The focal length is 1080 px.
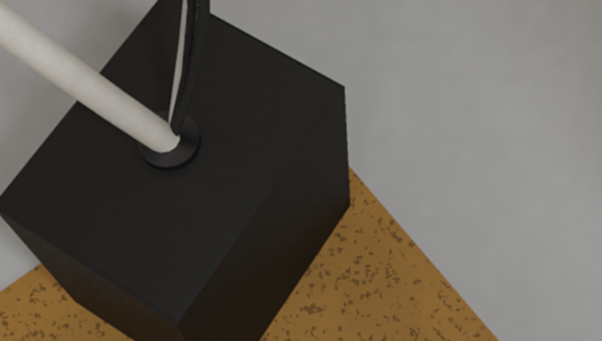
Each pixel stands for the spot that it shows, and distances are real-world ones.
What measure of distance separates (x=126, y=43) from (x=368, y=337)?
0.197 metres

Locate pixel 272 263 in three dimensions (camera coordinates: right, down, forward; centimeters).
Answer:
(-1.3, 4.3, 50.0)

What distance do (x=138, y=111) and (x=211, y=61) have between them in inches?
2.22

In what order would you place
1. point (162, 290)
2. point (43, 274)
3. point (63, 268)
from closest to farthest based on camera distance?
1. point (162, 290)
2. point (63, 268)
3. point (43, 274)

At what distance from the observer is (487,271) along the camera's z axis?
1.859 feet

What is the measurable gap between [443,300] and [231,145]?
0.560 ft

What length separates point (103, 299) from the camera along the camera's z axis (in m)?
0.489

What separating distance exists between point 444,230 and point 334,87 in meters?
0.152

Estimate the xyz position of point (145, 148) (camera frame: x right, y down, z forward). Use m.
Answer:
(-0.063, -0.009, 0.443)

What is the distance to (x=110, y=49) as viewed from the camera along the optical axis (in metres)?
0.634

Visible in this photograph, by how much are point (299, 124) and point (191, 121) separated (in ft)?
0.146

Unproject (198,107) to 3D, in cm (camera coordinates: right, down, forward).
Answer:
(-4.3, -2.6, 45.5)

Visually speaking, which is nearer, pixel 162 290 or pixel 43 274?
pixel 162 290

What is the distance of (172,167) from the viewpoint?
0.441m

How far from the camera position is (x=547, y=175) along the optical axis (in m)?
0.586

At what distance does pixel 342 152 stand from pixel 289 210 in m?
0.047

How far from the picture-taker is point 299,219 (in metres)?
0.502

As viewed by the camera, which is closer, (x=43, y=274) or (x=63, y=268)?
(x=63, y=268)

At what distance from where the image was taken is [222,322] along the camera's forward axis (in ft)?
1.563

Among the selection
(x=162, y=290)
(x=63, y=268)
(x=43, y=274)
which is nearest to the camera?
(x=162, y=290)

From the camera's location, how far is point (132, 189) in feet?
1.449

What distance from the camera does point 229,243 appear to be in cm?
43.1
